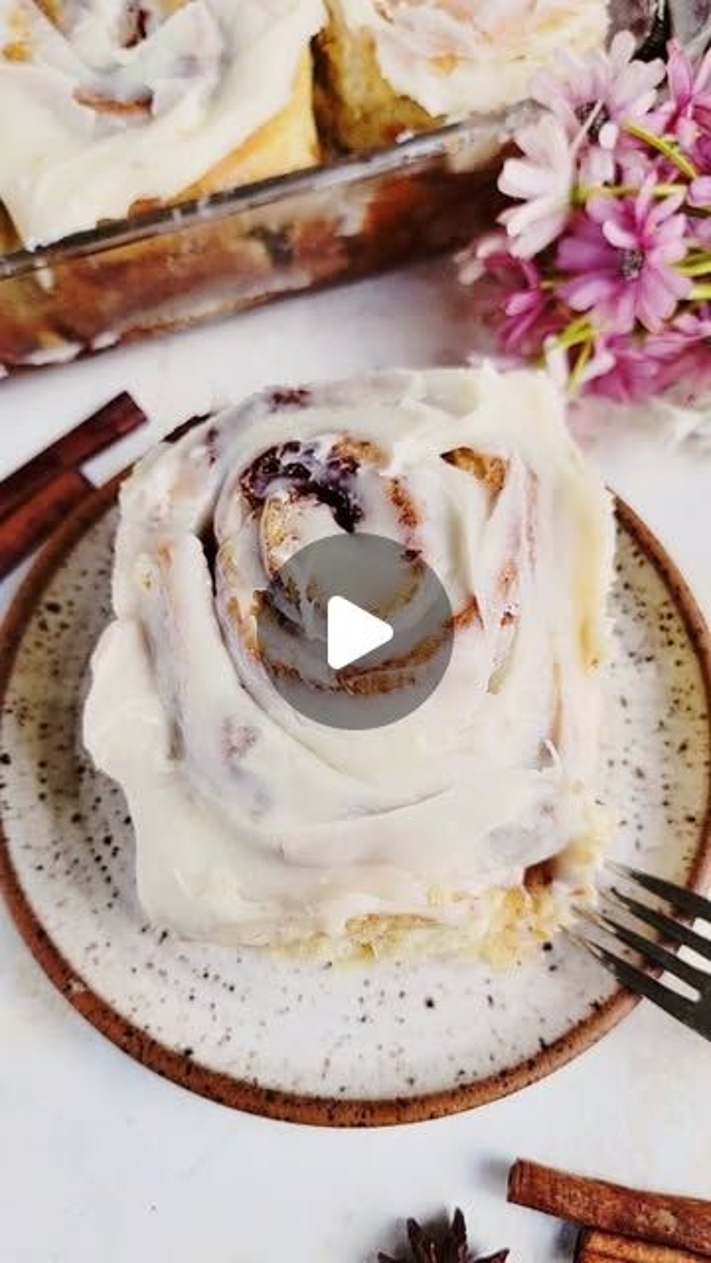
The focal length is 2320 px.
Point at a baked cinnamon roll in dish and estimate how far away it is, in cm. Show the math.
Location: (399, 786)
Opposite edges: (328, 952), (399, 371)
Apparent span = √((399 - 328)² + (952 - 371)²) = 585 px
Physical span ≈ 10.6 cm
Depth = focal length · physical span / apparent span = 2320 · 10.6 / 585 = 42.0 cm
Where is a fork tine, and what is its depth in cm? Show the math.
Location: (640, 981)
Opposite edges: (569, 932), (694, 1019)
Apparent span = √((694 - 569)² + (1019 - 932)²) = 152 px
Physical span ≈ 2.9 cm
Depth = focal length · physical span / apparent span = 2320 · 2.9 / 152 = 44.3 cm
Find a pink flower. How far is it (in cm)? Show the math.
Location: (627, 261)
Opposite edges: (603, 328), (652, 182)
Apparent span = √((652 - 603)² + (328 - 182)²) = 154 px
Physical span ≈ 3.1 cm
Depth = focal length · physical span / apparent span = 2320 · 3.1 / 154 = 46.7 cm
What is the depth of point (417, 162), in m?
0.471
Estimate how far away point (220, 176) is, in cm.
47.4
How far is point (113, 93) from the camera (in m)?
0.476
